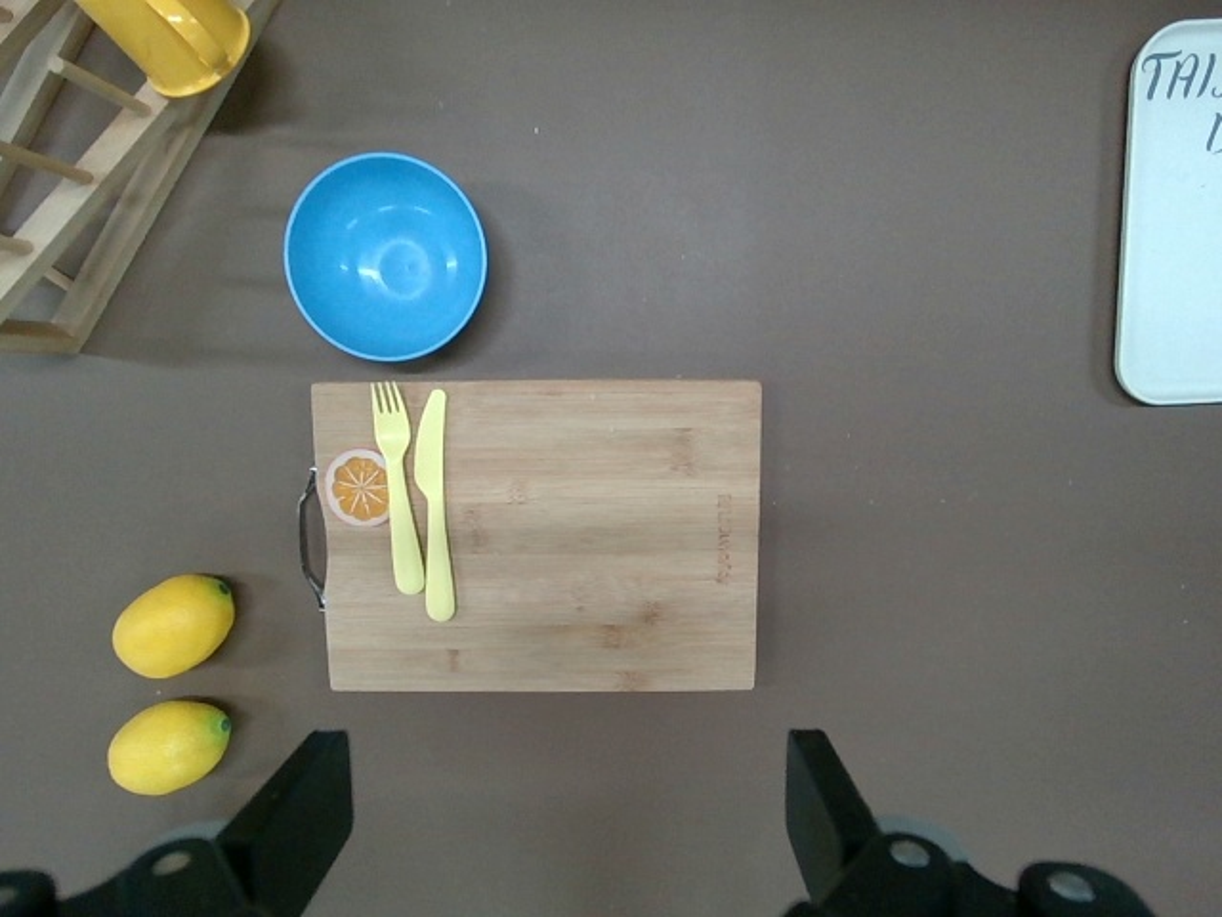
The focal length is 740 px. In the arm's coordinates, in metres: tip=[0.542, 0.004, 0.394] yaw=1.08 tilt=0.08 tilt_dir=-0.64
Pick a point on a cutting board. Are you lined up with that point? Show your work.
Cutting board: pixel (604, 497)
Where the gripper would land: (609, 462)
Gap right in the picture ~ -0.005 m
Gap up in the picture ~ -0.027 m
Picture right, in the arm's axes = (cos(yaw), sin(yaw)) = (cos(1.08), sin(1.08)) = (0.471, 0.882)
Picture up, in the arm's axes = (-sin(yaw), cos(yaw)) = (-0.882, 0.471)
Move = gap right * picture right + gap up * picture up = -0.005 * (0.471, 0.882) + (-0.027) * (-0.882, 0.471) = (0.021, -0.017) m
Goal = tip + move = (0.542, 0.004) + (0.021, -0.017) = (0.563, -0.013) m
Distance to move = sqrt(0.021**2 + (-0.017)**2) = 0.027 m
Lined up (within 0.02 m)? 0.027 >= 0.02, so no
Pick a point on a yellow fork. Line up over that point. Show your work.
Yellow fork: pixel (392, 428)
Where the gripper would land: (609, 462)
Gap right in the picture ~ -0.159 m
Gap up in the picture ~ 0.027 m
Picture right, in the arm's axes = (cos(yaw), sin(yaw)) = (cos(1.08), sin(1.08)) = (0.471, 0.882)
Picture up, in the arm's axes = (-sin(yaw), cos(yaw)) = (-0.882, 0.471)
Move = gap right * picture right + gap up * picture up = -0.159 * (0.471, 0.882) + 0.027 * (-0.882, 0.471) = (-0.099, -0.128) m
Goal = tip + move = (0.542, 0.004) + (-0.099, -0.128) = (0.443, -0.124) m
Distance to move = sqrt((-0.099)**2 + (-0.128)**2) = 0.162 m
Already lined up (within 0.02 m)? 0.162 >= 0.02, so no
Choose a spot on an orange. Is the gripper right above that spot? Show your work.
Orange: pixel (358, 497)
Where the gripper would land: (609, 462)
Gap right in the picture ~ -0.187 m
Gap up in the picture ~ -0.023 m
Picture right, in the arm's axes = (cos(yaw), sin(yaw)) = (cos(1.08), sin(1.08)) = (0.471, 0.882)
Picture up, in the arm's axes = (-sin(yaw), cos(yaw)) = (-0.882, 0.471)
Move = gap right * picture right + gap up * picture up = -0.187 * (0.471, 0.882) + (-0.023) * (-0.882, 0.471) = (-0.068, -0.176) m
Goal = tip + move = (0.542, 0.004) + (-0.068, -0.176) = (0.474, -0.172) m
Distance to move = sqrt((-0.068)**2 + (-0.176)**2) = 0.189 m
Lined up (within 0.02 m)? 0.189 >= 0.02, so no
